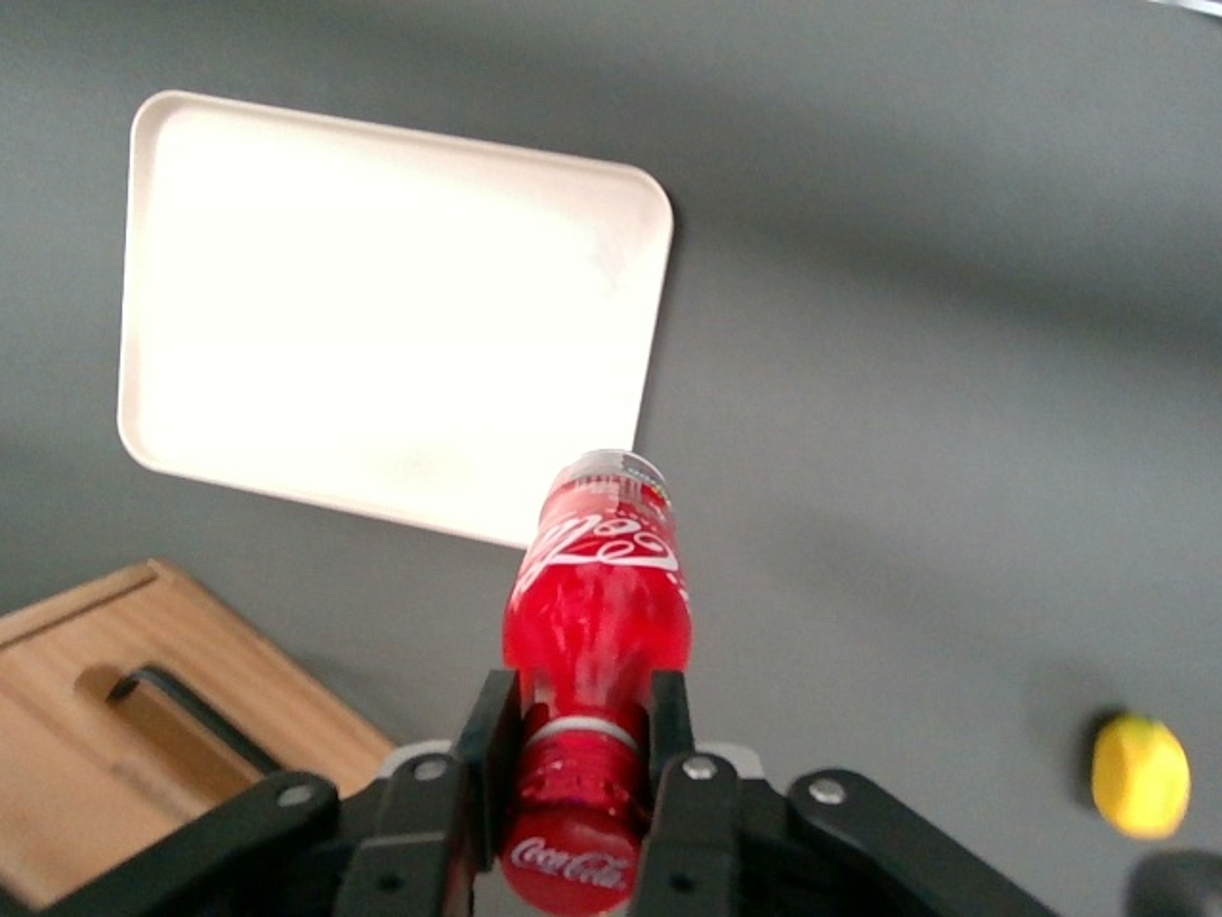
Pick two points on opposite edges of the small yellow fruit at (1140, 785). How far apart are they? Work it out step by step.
Actual size ≈ 8.2 cm
Edge pixels: (1140, 715), (1140, 839)
Size in the image = 839 - 715 = 124 px
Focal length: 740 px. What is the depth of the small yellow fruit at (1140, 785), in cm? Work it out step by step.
Depth = focal length · actual size / size in the image = 740 · 8.2 / 124 = 48.9 cm
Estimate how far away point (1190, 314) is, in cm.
47.7
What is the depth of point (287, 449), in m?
0.54
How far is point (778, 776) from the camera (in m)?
0.55
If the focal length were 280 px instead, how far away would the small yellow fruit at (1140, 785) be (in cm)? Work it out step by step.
Depth = focal length · actual size / size in the image = 280 · 8.2 / 124 = 18.5 cm
